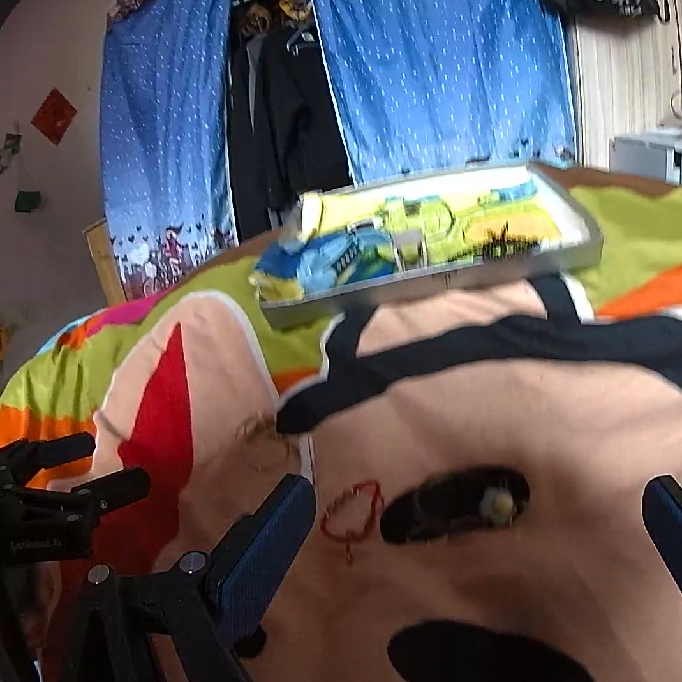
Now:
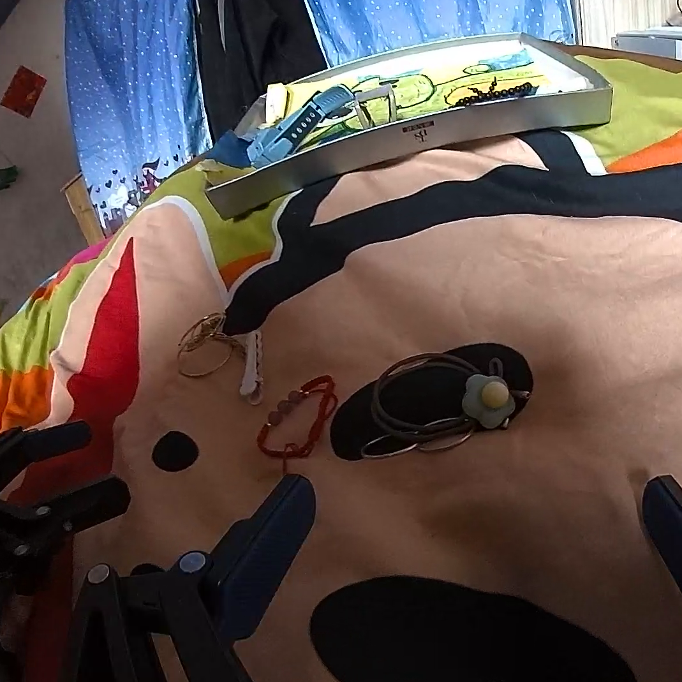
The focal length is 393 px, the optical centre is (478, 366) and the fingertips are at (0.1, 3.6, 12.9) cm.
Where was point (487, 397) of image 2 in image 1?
[498, 503]
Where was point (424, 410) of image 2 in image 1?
[452, 510]
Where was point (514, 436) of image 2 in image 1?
[516, 533]
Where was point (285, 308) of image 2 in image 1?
[334, 421]
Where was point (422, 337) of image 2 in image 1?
[448, 457]
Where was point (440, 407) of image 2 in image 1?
[463, 508]
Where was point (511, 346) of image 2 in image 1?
[515, 468]
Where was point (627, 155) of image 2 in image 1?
[611, 300]
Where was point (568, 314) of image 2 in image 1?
[556, 445]
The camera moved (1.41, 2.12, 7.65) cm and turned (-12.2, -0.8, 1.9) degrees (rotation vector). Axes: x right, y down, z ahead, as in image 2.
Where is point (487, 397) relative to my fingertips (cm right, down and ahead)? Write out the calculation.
In image 1: (498, 503)
Lens distortion: too large to triangulate
Depth: about 17.1 cm
Right of the camera = (x - centre x) * depth / focal length = (487 - 478) * 17.1 / 393 = 0.4 cm
Down from the camera = (y - centre y) * depth / focal length = (397 - 366) * 17.1 / 393 = 1.3 cm
From the fingertips = (right, down, depth) - fingertips = (0.4, 1.3, 17.1) - (0.1, 3.6, 12.9) = (0.3, -2.3, 4.2) cm
Between the fingers? no
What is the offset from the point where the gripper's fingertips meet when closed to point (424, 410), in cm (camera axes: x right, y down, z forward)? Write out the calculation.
In image 1: (452, 510)
Lens distortion: small
With the camera's turn undone = (452, 510) rotated by (12.2, 0.8, -1.9) degrees = (462, 421)
Parallax in x = 462 - 424 = 38 px
Pixels from centre = 462 - 478 = -16 px
Depth = (focal length * move right - pixels from centre * move ahead) / parallax = (393 * 1.41 - (-16) * 7.65) / 38 = (554.13 - (-122.4)) / 38 = 676.53 / 38 = 17.8 cm
Right of the camera = (x - centre x) * depth / focal length = (424 - 478) * 17.8 / 393 = -2.4 cm
Down from the camera = (y - centre y) * depth / focal length = (410 - 366) * 17.8 / 393 = 2.0 cm
From the fingertips = (right, down, depth) - fingertips = (-2.4, 2.0, 17.8) - (0.1, 3.6, 12.9) = (-2.5, -1.6, 4.9) cm
Between the fingers? no
